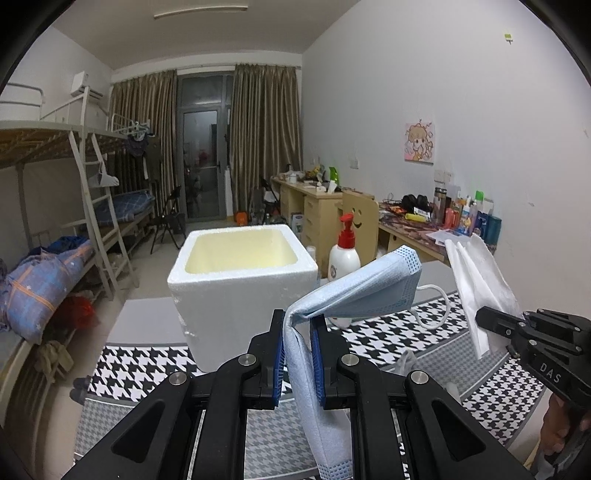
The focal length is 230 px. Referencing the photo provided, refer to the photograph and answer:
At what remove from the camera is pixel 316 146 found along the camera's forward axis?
303.9 cm

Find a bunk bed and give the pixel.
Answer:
(83, 166)

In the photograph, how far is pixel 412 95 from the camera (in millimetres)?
1232

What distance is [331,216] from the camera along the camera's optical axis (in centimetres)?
189.3

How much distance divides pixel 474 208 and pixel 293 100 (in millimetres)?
3409

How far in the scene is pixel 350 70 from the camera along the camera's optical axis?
184.0cm

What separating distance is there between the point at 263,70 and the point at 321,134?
1678 millimetres

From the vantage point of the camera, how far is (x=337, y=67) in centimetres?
203.9

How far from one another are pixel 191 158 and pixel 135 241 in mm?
1681

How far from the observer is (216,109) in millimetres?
3045

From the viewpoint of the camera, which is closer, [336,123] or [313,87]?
[336,123]

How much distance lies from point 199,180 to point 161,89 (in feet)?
5.953

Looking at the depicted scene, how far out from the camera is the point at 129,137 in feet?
6.079

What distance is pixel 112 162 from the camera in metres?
2.576

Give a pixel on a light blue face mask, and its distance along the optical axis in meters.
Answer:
(358, 292), 0.109 meters

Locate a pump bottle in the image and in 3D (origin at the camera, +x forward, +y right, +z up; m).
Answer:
(344, 255), at (0.351, 0.074, 0.003)

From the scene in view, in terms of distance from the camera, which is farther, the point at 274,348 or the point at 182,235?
the point at 182,235

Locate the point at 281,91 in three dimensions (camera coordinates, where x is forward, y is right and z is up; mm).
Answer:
(3062, -261, 2780)

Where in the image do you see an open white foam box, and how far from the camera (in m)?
[240,281], 0.238 m

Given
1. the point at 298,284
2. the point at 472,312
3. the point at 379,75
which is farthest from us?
the point at 379,75

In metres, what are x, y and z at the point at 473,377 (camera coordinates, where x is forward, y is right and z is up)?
(0.253, 0.294, -0.201)
